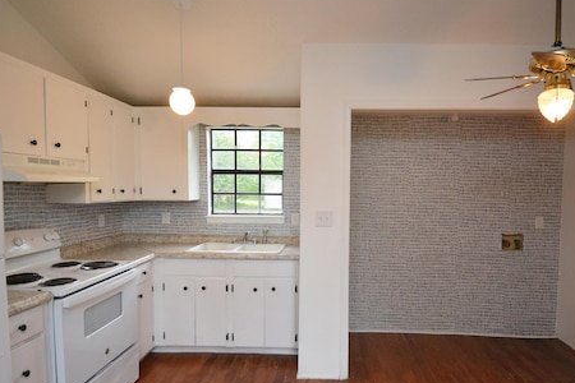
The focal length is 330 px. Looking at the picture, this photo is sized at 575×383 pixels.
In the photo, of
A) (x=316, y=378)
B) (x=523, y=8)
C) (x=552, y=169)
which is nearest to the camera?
(x=523, y=8)

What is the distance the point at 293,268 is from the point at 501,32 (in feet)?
7.87

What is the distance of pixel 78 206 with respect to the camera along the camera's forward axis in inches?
126

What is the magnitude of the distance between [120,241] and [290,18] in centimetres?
276

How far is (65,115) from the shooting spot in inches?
101

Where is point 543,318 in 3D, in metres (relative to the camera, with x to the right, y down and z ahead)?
(2.62, 1.30, 3.10)

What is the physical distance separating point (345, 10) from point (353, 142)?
1329 millimetres

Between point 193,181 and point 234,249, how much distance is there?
0.81 metres

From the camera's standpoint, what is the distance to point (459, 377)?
8.13 ft

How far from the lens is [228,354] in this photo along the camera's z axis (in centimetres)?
300

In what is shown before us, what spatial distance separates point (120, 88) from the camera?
346cm

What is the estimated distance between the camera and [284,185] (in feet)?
11.6

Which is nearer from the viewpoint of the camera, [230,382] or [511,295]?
[230,382]

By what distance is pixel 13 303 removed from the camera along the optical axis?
69.3 inches

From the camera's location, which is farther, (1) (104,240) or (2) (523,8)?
(1) (104,240)

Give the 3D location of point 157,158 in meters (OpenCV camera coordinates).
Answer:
(-1.24, -0.30, 3.42)

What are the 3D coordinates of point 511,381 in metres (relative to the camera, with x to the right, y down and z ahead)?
(1.77, 1.50, 2.38)

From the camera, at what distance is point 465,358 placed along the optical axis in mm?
2772

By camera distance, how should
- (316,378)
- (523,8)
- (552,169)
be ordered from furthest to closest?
(552,169), (316,378), (523,8)

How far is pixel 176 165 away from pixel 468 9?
9.00 feet

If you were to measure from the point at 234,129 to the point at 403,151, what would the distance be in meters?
1.81

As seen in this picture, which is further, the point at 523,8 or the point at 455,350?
the point at 455,350

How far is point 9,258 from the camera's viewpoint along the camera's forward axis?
2.40 metres
